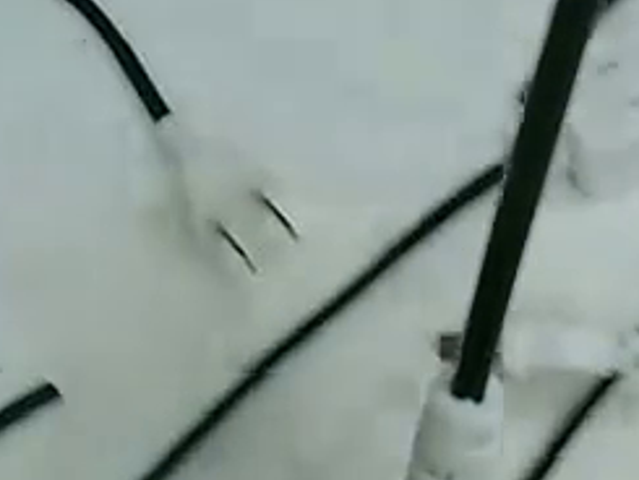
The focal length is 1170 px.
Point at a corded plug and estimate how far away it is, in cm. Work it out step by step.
Pixel: (233, 212)
Edge pixels: (180, 212), (259, 168)
Apparent size = sqrt((259 - 180)^2 + (212 - 168)^2) = 90 px
Real size ≈ 2.4 cm
Distance from the camera = focal length * real size / apparent size = 1170 * 2.4 / 90 = 31.2 cm
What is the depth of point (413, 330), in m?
0.282
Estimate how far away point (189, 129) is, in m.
0.319
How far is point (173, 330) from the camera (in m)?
0.292
